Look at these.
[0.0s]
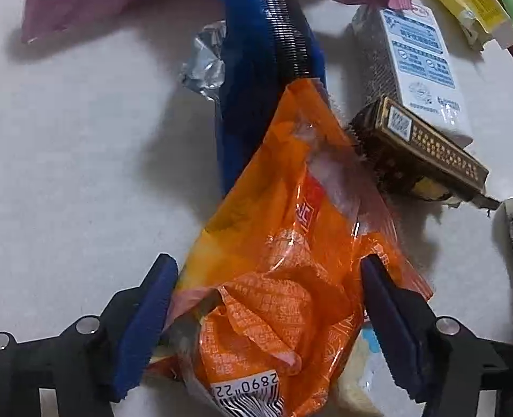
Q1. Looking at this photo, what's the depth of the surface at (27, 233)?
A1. 0.126m

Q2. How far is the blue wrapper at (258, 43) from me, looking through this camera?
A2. 0.113m

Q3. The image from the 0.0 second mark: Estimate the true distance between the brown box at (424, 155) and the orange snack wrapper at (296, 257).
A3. 0.073m

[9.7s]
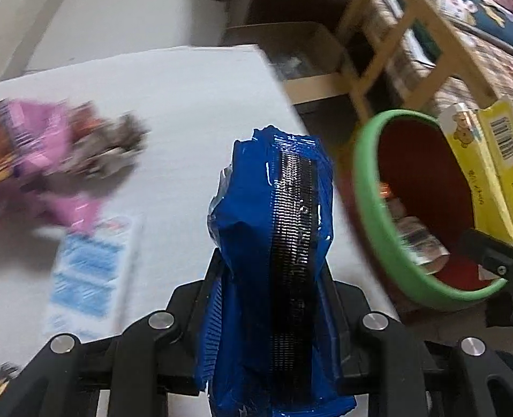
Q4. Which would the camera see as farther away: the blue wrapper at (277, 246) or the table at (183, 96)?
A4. The table

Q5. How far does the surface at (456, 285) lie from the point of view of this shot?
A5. 0.389m

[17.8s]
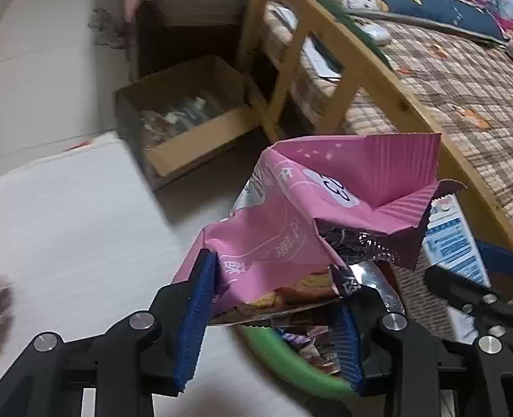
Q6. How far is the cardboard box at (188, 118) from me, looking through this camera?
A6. 0.807m

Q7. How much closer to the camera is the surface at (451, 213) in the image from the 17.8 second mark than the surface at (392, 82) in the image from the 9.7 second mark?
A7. 0.436m

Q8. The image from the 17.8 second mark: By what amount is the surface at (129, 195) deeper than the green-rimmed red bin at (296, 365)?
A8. 0.086m

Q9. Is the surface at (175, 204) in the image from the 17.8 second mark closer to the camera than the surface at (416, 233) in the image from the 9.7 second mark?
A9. No

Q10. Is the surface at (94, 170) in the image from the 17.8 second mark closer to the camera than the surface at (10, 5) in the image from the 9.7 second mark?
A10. Yes

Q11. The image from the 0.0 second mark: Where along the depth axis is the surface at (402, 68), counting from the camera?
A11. 0.149m

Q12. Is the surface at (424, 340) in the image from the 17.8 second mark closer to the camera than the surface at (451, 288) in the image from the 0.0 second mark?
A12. Yes

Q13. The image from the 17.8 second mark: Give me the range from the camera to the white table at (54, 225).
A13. 0.279m

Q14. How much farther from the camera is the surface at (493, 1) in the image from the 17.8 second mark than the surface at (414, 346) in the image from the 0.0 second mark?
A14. 1.094m

